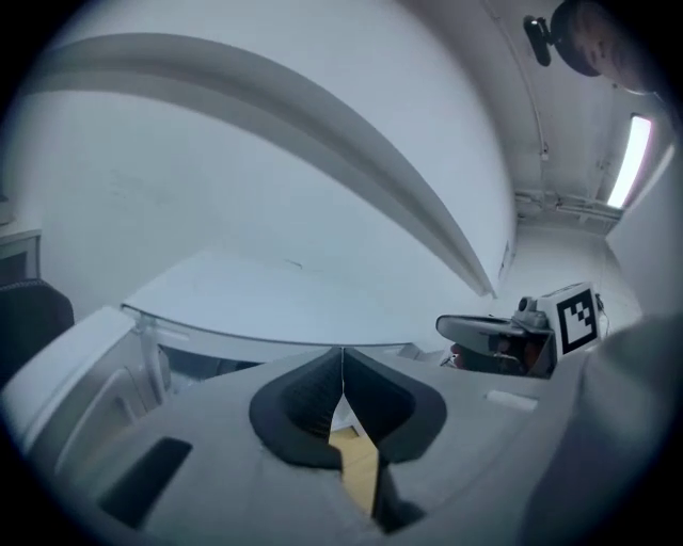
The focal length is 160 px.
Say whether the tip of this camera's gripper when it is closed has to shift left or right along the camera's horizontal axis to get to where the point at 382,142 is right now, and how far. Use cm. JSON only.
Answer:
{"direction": "right", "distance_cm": 12.8}

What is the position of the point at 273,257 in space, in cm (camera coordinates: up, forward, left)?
(4.7, 53.2, 23.7)

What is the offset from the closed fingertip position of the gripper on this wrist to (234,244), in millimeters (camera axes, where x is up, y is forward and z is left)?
(138, 348, 354)

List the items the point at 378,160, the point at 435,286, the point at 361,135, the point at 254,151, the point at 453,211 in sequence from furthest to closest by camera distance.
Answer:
1. the point at 435,286
2. the point at 453,211
3. the point at 378,160
4. the point at 361,135
5. the point at 254,151

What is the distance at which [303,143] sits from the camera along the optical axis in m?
0.459

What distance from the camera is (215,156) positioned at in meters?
0.349

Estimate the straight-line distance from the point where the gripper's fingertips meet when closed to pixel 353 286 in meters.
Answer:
0.627

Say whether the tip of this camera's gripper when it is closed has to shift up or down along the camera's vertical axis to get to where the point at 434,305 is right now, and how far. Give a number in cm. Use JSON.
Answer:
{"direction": "down", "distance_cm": 22.9}

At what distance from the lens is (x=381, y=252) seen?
29.76 inches

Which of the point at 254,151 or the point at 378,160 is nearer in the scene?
the point at 254,151

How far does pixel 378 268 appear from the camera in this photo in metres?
0.775

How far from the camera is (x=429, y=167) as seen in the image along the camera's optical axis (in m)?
0.549

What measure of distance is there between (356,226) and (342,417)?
2.049 feet

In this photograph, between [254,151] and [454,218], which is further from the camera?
[454,218]

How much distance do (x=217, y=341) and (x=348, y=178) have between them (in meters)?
0.639

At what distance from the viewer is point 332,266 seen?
2.137 ft

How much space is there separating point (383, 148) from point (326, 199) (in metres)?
0.280

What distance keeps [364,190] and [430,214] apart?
1.504 feet

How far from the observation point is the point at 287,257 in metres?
0.555

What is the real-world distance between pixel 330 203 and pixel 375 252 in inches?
12.04

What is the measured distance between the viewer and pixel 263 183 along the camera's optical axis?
446 mm

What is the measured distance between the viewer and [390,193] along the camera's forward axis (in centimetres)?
68.5

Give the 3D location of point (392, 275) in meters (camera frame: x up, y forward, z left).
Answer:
(-0.025, 0.837, -0.267)

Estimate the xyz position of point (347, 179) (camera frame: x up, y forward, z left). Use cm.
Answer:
(35.4, 57.4, -2.0)

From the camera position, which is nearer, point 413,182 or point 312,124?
point 312,124

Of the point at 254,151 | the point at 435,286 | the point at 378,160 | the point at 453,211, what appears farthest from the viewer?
the point at 435,286

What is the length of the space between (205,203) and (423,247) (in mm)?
1046
